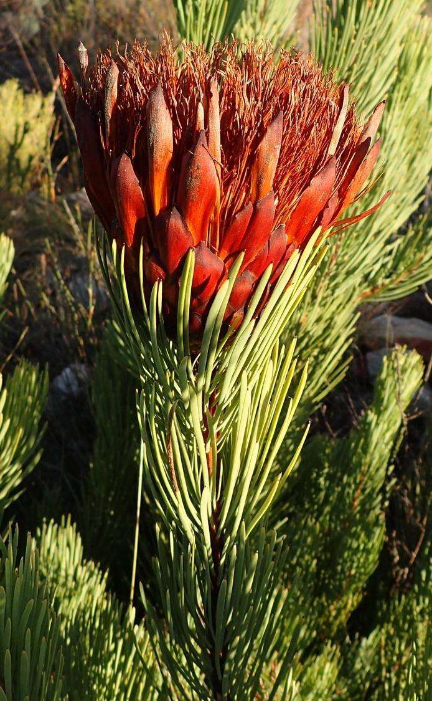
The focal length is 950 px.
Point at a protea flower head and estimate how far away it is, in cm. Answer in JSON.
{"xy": [215, 161], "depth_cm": 27.2}
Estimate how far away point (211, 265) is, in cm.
28.1
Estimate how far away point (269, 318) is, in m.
0.30
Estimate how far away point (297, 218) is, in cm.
28.8
